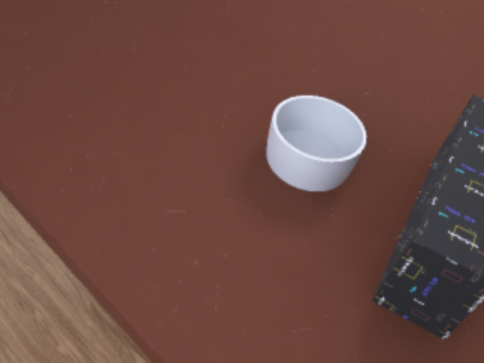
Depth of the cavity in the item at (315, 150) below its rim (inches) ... 1.9 inches
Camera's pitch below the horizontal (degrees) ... 46 degrees
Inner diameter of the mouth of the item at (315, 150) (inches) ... 4.0 inches
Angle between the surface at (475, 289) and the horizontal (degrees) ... 90 degrees
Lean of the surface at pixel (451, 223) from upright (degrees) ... 90 degrees
